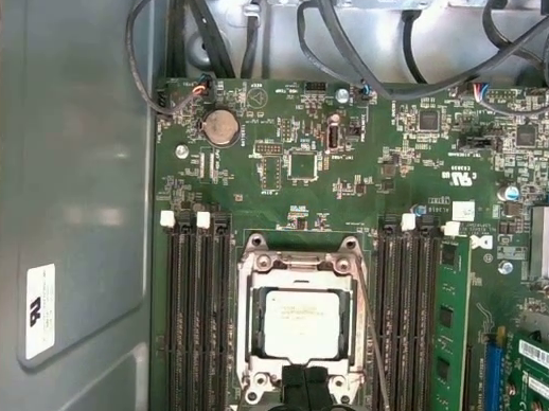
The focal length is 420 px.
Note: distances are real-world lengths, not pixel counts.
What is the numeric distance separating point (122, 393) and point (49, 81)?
162mm

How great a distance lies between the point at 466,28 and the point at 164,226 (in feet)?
0.726

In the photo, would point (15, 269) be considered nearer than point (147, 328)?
Yes

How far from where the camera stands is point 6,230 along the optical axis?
0.416 ft

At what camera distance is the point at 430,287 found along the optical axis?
0.242m

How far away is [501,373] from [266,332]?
0.136 m

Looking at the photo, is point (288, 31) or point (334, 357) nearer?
point (334, 357)

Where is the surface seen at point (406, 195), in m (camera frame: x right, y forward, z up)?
(0.078, 0.249, 0.006)

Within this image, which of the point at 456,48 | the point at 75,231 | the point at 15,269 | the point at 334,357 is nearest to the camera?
the point at 15,269

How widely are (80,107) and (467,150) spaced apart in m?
0.208

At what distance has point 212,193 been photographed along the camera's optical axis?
0.253 meters

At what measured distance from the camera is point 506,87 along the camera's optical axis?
24.9 centimetres

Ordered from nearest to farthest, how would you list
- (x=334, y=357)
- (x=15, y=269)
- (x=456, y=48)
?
(x=15, y=269) < (x=334, y=357) < (x=456, y=48)

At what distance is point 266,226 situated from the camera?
25.1cm

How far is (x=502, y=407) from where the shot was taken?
229mm

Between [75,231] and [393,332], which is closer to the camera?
[75,231]

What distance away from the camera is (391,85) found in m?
0.249

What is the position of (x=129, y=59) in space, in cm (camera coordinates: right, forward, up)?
(-7.3, 21.5, 7.3)

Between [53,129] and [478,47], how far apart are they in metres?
0.245

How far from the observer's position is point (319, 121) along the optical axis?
25.2cm

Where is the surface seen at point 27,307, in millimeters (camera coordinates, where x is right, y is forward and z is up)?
(-81, 136, -34)

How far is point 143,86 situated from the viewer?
220 mm
